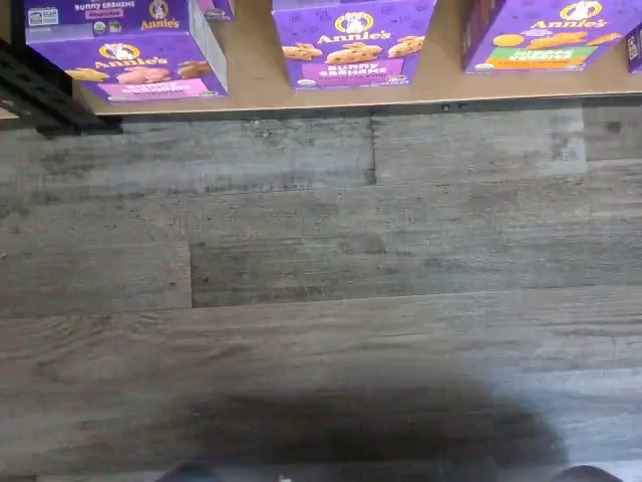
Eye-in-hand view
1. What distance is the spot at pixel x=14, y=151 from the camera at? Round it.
Somewhere near 78 centimetres.
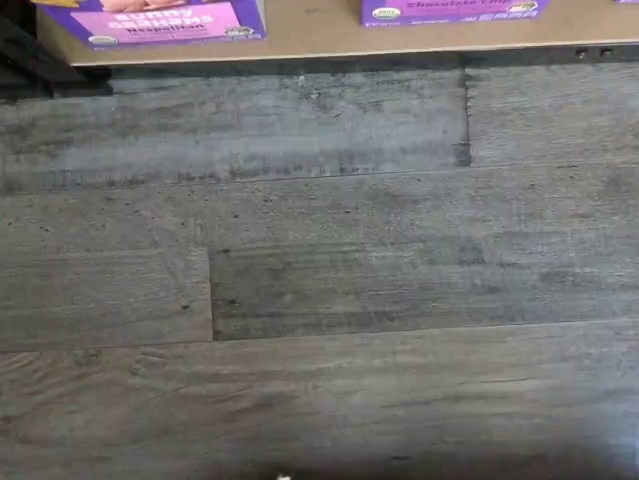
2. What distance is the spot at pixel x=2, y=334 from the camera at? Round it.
Somewhere near 55 centimetres.
